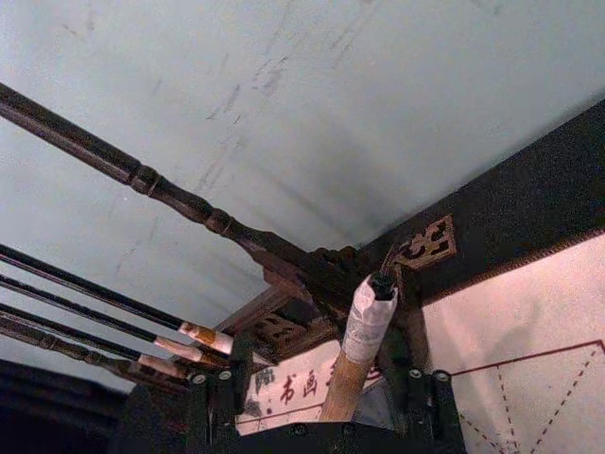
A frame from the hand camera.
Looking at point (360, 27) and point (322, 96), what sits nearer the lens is point (360, 27).
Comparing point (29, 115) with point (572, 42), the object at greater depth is point (572, 42).
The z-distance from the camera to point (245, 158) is 12.2 in.
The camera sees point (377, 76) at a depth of 9.6 in.
